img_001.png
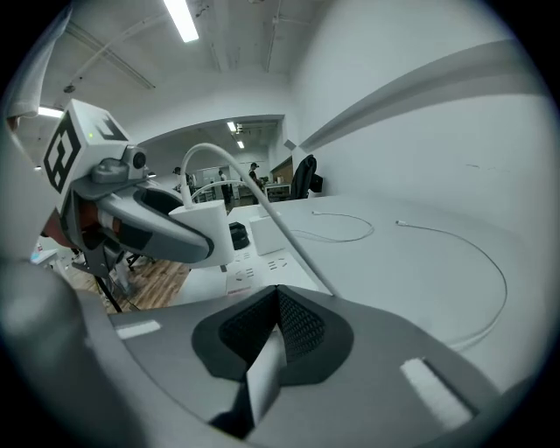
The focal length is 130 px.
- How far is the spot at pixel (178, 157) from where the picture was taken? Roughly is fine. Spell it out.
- Three hundred eighty-five centimetres
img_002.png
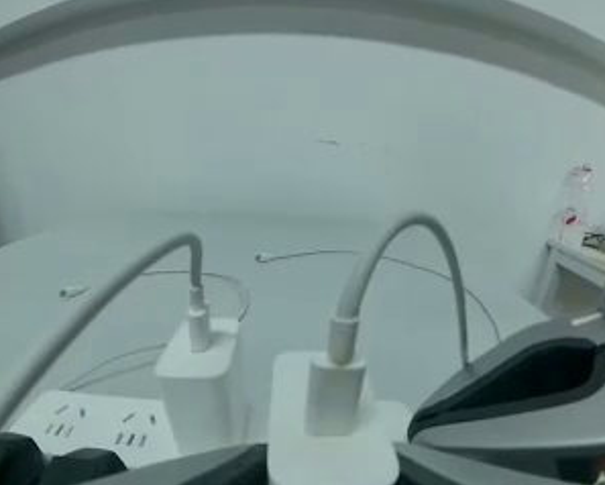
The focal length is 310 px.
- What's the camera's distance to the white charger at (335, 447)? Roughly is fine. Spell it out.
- Eight centimetres
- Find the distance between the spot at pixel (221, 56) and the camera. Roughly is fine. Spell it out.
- Ninety-five centimetres
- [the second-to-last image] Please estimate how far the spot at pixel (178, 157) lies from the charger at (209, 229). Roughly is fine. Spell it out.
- Five hundred seventy-six centimetres
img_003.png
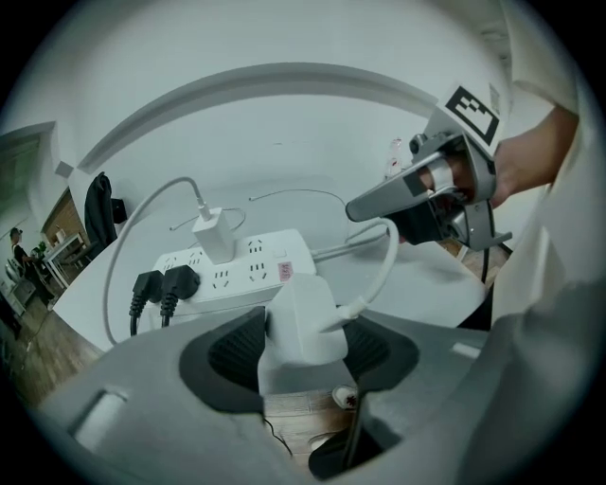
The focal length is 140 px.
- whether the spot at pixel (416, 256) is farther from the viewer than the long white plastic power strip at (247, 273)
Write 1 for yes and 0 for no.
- 1
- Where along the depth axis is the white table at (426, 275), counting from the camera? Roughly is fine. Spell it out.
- Seventeen centimetres
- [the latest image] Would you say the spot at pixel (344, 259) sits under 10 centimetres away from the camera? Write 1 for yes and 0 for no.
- 0
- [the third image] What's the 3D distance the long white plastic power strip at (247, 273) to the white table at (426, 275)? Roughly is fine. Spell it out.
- Twenty-five centimetres
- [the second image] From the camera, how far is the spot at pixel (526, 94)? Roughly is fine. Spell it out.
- Eighty-seven centimetres
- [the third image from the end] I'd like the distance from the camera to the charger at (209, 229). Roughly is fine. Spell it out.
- Eleven centimetres
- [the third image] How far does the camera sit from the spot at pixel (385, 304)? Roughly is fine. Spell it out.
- Fourteen centimetres
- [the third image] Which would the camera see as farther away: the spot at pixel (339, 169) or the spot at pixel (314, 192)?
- The spot at pixel (339, 169)
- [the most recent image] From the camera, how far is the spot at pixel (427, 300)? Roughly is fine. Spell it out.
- Fourteen centimetres
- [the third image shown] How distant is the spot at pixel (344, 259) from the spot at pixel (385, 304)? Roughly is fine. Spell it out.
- Nine centimetres
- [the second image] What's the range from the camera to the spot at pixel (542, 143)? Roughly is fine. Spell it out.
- Ninety centimetres
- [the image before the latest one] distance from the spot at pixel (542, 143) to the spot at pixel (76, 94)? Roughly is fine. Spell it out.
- One hundred sixty-eight centimetres
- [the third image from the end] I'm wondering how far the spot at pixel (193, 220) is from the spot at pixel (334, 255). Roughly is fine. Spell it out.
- Twenty-two centimetres
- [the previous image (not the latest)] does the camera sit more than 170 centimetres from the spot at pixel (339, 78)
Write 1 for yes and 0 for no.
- 0
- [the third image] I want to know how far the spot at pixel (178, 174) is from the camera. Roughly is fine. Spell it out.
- Eighty-five centimetres
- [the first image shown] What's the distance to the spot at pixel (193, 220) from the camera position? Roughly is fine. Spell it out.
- Eleven centimetres
